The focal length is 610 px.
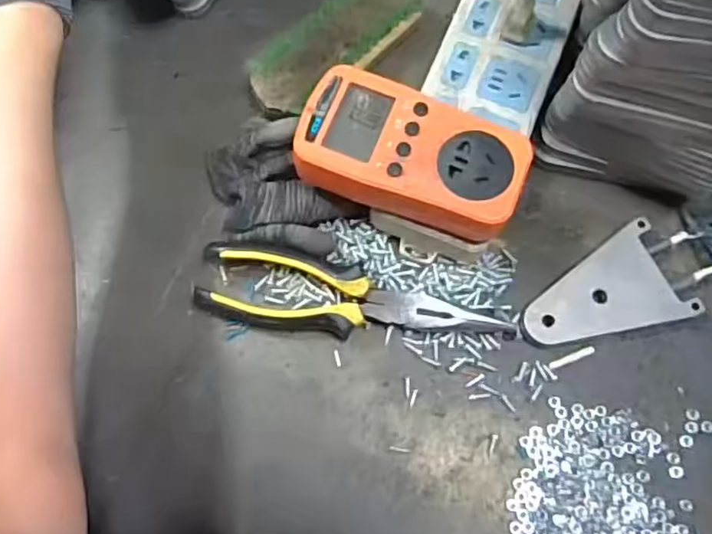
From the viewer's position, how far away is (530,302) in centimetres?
38.7

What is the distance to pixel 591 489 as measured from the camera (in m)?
0.36

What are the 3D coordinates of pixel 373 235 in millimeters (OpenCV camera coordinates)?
(11, -20, 401)

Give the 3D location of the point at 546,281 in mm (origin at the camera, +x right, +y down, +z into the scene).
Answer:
(120, 10, 392)

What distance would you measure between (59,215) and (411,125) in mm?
197

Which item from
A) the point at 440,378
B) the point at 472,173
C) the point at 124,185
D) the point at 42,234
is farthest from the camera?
the point at 124,185

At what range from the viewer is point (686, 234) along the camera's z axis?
1.305 feet

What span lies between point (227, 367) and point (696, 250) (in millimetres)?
312

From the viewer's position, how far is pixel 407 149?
34.5 centimetres

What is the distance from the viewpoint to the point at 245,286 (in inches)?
15.64

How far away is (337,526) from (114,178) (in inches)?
10.92

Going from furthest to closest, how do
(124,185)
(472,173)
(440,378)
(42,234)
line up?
(124,185) → (440,378) → (472,173) → (42,234)

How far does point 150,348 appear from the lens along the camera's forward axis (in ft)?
1.26

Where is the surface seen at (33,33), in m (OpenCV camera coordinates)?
(-0.164, -0.118, 0.308)

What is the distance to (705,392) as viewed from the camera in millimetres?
376

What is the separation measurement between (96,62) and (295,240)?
0.21 metres

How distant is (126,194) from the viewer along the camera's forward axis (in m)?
0.42

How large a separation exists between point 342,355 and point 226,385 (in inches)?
2.98

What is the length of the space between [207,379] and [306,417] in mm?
67

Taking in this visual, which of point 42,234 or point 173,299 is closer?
point 42,234

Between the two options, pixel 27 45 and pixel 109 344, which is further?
pixel 109 344

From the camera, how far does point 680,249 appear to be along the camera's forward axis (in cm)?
40.7

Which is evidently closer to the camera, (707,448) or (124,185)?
(707,448)
